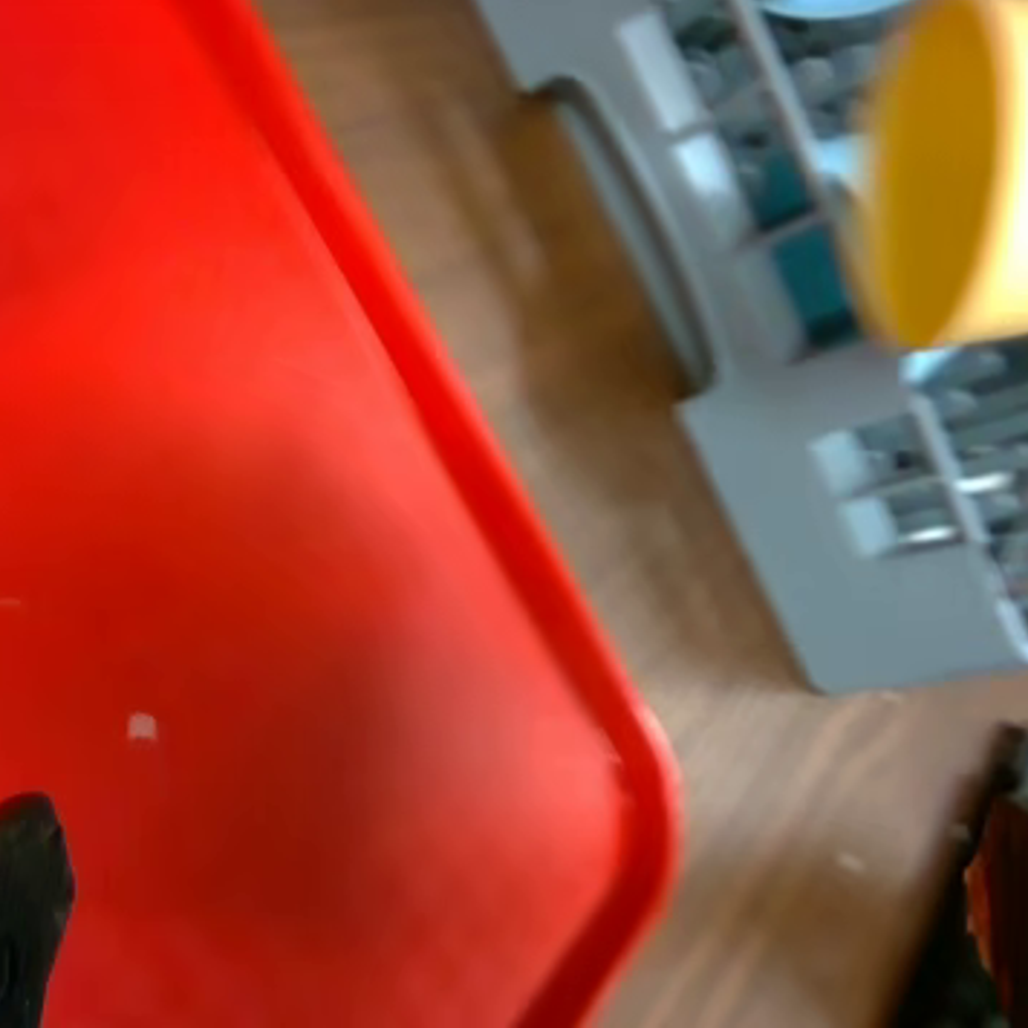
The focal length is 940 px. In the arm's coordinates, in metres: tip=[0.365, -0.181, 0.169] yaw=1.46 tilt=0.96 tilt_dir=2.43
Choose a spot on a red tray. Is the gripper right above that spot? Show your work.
Red tray: at (76, 535)
Going straight down, the gripper lands at: (67, 804)
Error right in the picture ≈ -0.007 m
Error up in the picture ≈ 0.068 m
Picture right, in the arm's axes = (cos(yaw), sin(yaw)) = (cos(1.46), sin(1.46)) = (0.111, 0.994)
Picture up, in the arm's axes = (-sin(yaw), cos(yaw)) = (-0.994, 0.111)
Move = error right × picture right + error up × picture up = -0.007 × (0.111, 0.994) + 0.068 × (-0.994, 0.111) = (-0.068, 0.001) m
Goal = tip + move = (0.365, -0.181) + (-0.068, 0.001) = (0.297, -0.180) m
Distance to move = √((-0.068)² + 0.001²) = 0.068 m
Lined up (within 0.02 m)? 0.068 ≥ 0.02, so no
